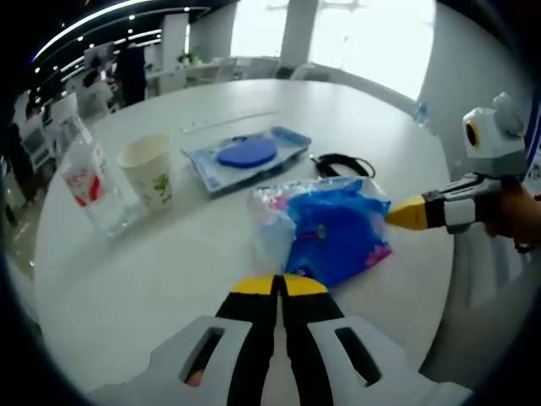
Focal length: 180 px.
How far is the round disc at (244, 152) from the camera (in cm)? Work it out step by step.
Actual span ≈ 10.6 cm
Edges: (215, 157), (277, 148)
Span in the image = √((277 - 215)² + (157 - 148)²) = 63 px
Distance from the camera = focal length × actual span / span in the image = 180 × 10.6 / 63 = 30.3 cm
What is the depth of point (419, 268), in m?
0.18
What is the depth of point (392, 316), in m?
0.13
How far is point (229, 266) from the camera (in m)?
0.16
